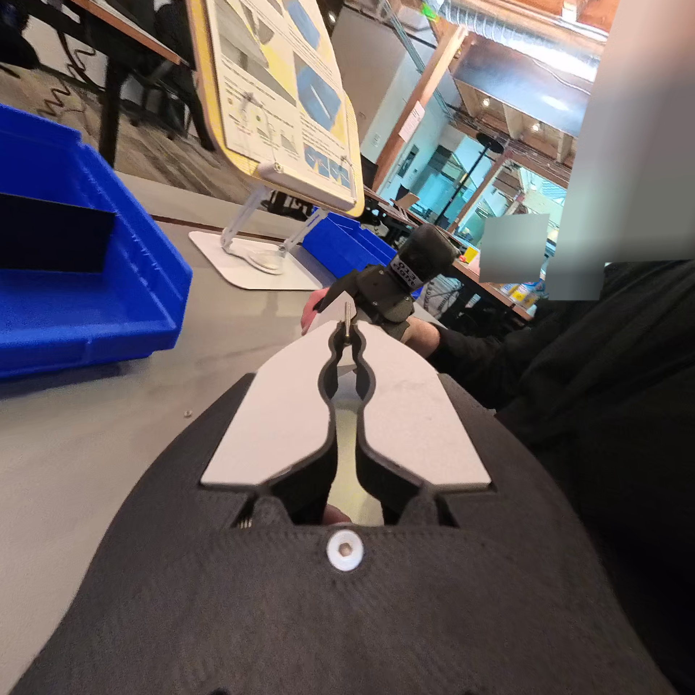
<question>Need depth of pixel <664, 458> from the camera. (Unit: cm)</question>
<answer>~21.4 cm</answer>
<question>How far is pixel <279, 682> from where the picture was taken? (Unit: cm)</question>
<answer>~3.7 cm</answer>
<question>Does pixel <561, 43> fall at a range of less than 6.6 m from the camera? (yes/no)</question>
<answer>Yes</answer>
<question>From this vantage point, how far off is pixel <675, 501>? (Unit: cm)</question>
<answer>~20.6 cm</answer>
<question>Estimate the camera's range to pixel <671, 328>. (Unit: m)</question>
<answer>~0.277 m</answer>
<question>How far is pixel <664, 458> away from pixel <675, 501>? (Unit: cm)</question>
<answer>~2.8 cm</answer>
